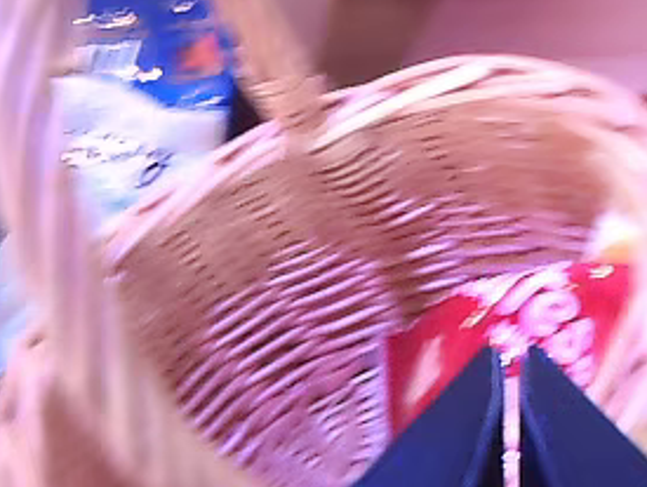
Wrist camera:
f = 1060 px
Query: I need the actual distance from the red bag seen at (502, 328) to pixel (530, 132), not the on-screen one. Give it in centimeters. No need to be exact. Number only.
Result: 6
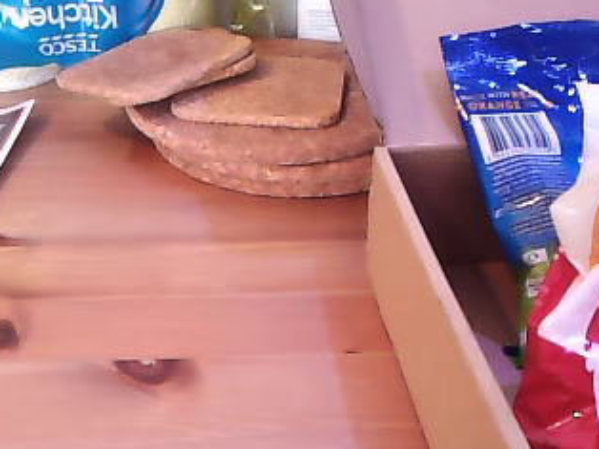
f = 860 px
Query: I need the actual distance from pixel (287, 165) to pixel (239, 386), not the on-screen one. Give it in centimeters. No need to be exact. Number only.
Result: 18
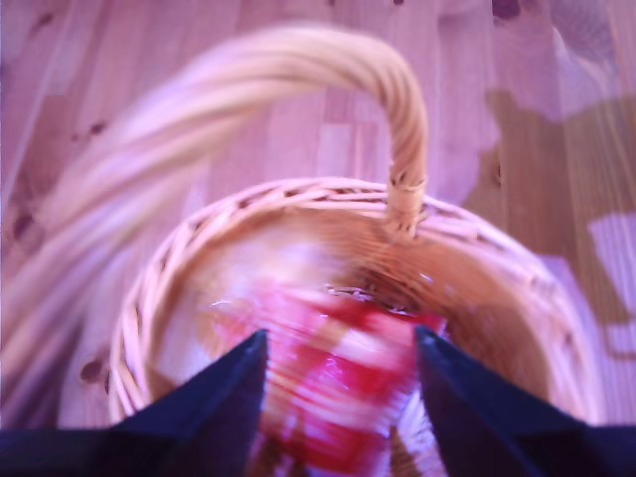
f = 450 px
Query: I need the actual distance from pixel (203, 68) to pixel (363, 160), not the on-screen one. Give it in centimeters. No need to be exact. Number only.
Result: 18
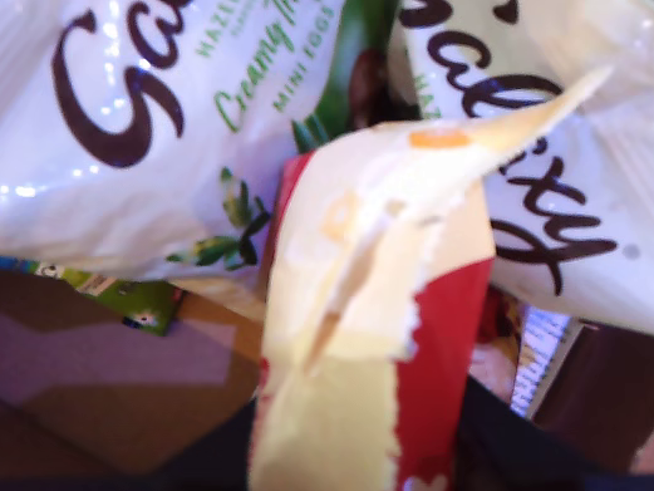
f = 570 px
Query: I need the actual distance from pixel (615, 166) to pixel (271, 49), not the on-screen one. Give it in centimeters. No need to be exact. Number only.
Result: 7
